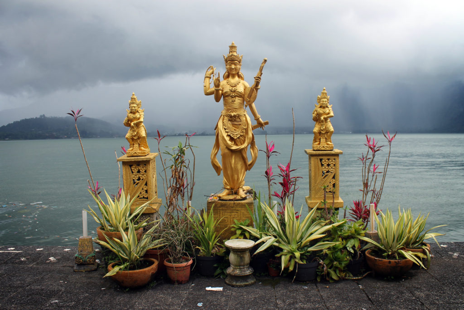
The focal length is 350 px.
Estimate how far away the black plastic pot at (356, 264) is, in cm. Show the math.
Opposite edges: (361, 255), (353, 275)
Actual size ≈ 29.6 cm
Size in pixels = sqrt((361 - 353)^2 + (275 - 255)^2) = 22 px
Distance from the camera = focal length * actual size / size in pixels = 350 * 29.6 / 22 = 470.9 cm
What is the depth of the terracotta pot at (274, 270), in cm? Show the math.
Opposite edges: (268, 271), (280, 271)
Actual size ≈ 16.1 cm
Size in pixels = 280 - 268 = 12 px
Distance from the camera = focal length * actual size / size in pixels = 350 * 16.1 / 12 = 469.6 cm
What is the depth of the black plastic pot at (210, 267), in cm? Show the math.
Opposite edges: (195, 258), (222, 258)
Actual size ≈ 37.2 cm
Size in pixels = 222 - 195 = 27 px
Distance from the camera = focal length * actual size / size in pixels = 350 * 37.2 / 27 = 482.2 cm
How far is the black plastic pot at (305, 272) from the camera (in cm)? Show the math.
Opposite edges: (295, 272), (316, 272)
Actual size ≈ 27.4 cm
Size in pixels = 316 - 295 = 21 px
Distance from the camera = focal length * actual size / size in pixels = 350 * 27.4 / 21 = 456.7 cm
